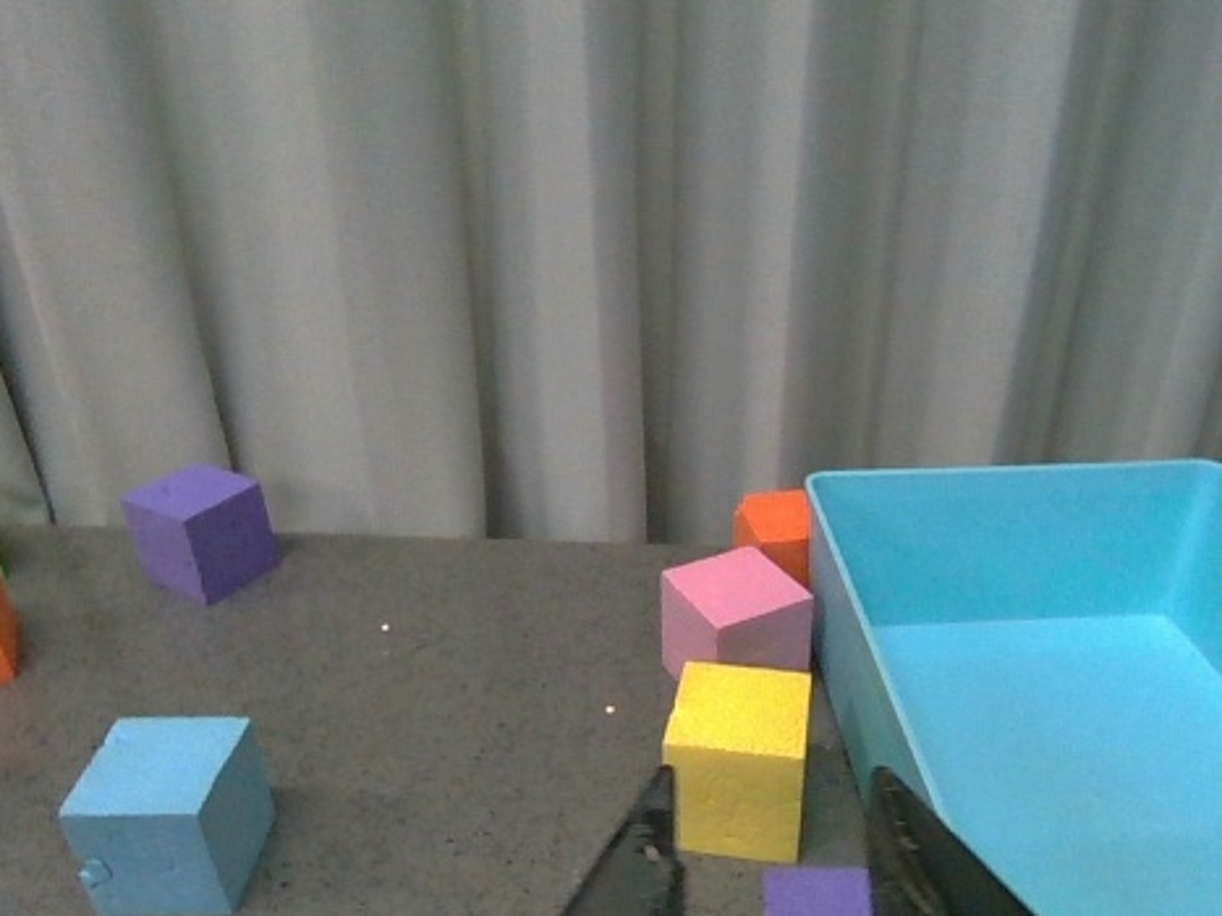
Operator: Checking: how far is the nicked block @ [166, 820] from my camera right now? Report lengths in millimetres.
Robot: 399 mm.
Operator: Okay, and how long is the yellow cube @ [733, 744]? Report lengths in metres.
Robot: 0.081 m.
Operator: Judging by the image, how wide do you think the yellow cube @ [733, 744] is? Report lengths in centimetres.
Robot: 5.6 cm.
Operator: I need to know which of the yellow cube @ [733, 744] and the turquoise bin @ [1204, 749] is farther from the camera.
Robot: The turquoise bin.
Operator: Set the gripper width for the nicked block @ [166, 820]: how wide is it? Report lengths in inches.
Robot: 3.4 in.
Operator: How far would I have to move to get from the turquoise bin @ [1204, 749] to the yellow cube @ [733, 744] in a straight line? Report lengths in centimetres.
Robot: 25.6 cm.
